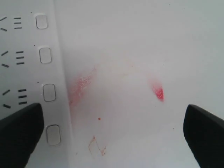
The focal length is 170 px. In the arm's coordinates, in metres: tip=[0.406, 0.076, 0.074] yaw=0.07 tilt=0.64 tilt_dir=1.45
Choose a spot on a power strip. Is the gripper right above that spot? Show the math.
Power strip: at (24, 70)
Going straight down, the gripper lands at: (100, 125)
Gap right in the picture ≈ -0.083 m
Gap up in the picture ≈ 0.054 m
Picture right, in the arm's axes = (cos(yaw), sin(yaw)) = (cos(0.07), sin(0.07)) = (0.998, 0.070)
Picture up, in the arm's axes = (-sin(yaw), cos(yaw)) = (-0.070, 0.998)
Move = gap right · picture right + gap up · picture up = -0.083 · (0.998, 0.070) + 0.054 · (-0.070, 0.998) = (-0.087, 0.048) m
Target = tip + move = (0.406, 0.076) + (-0.087, 0.048) = (0.319, 0.124) m
Distance to move = √((-0.087)² + 0.048²) = 0.099 m
Lined up (within 0.02 m)? 0.099 ≥ 0.02, so no
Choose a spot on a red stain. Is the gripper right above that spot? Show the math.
Red stain: at (158, 92)
Going straight down, the gripper lands at: (100, 125)
Gap right in the picture ≈ 0.076 m
Gap up in the picture ≈ 0.044 m
Picture right, in the arm's axes = (cos(yaw), sin(yaw)) = (cos(0.07), sin(0.07)) = (0.998, 0.070)
Picture up, in the arm's axes = (-sin(yaw), cos(yaw)) = (-0.070, 0.998)
Move = gap right · picture right + gap up · picture up = 0.076 · (0.998, 0.070) + 0.044 · (-0.070, 0.998) = (0.073, 0.049) m
Target = tip + move = (0.406, 0.076) + (0.073, 0.049) = (0.479, 0.125) m
Distance to move = √(0.073² + 0.049²) = 0.088 m
Lined up (within 0.02 m)? 0.088 ≥ 0.02, so no
